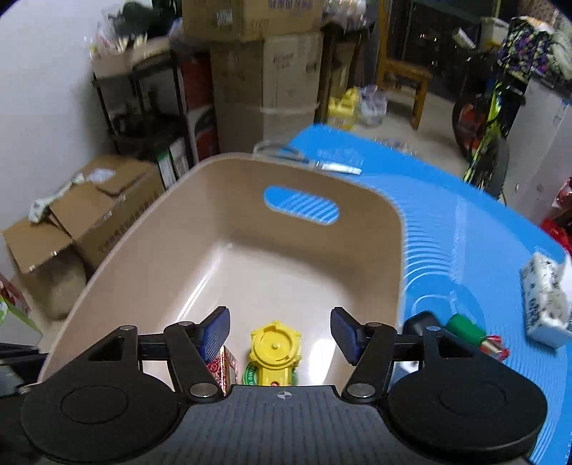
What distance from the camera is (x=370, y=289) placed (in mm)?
247

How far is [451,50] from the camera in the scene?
5.877ft

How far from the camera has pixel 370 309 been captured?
0.224 metres

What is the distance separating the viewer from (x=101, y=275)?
0.546 feet

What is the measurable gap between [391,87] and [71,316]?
205.7 cm

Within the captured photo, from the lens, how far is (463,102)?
124.8cm

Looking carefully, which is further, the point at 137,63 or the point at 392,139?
the point at 392,139

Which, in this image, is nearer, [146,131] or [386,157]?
[386,157]

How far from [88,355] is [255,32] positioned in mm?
847

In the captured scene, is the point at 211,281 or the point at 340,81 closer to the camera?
the point at 211,281

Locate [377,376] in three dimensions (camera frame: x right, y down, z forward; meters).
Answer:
(0.025, 0.034, 0.064)

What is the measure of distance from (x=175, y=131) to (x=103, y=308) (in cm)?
93.3

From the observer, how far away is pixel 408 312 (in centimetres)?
28.7

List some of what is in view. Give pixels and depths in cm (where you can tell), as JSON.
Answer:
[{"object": "mat", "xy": [464, 233], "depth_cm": 37.1}, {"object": "green round tin", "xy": [250, 375], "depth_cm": 22.0}, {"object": "yellow toy", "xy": [275, 352], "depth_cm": 21.5}, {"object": "green cylinder", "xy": [463, 327], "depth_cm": 24.2}, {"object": "white tissue pack", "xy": [543, 293]}, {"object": "bin", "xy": [228, 167], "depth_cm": 26.5}]

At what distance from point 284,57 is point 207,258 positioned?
794mm

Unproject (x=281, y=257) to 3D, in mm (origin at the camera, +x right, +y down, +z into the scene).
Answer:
(-5, 7, 328)

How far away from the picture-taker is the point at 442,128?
1711 mm

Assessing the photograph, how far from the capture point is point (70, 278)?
2.211ft
